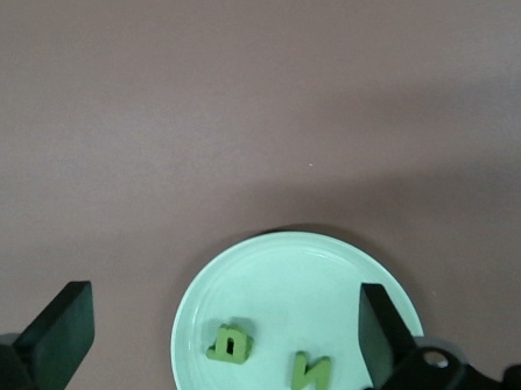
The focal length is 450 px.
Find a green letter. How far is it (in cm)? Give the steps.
Pixel: (318, 371)
Opposite edges: (292, 371), (329, 377)
Size in pixels = √((329 − 292)² + (377 − 371)²) = 37 px
True size ≈ 3.0 cm
Distance from the camera = focal length × true size ÷ size in pixels = 450 × 3.0 ÷ 37 = 36.5 cm
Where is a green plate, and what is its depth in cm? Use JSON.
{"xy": [286, 286], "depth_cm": 37.3}
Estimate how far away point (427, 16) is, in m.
0.363
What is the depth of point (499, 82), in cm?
35.8
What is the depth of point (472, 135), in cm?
36.1
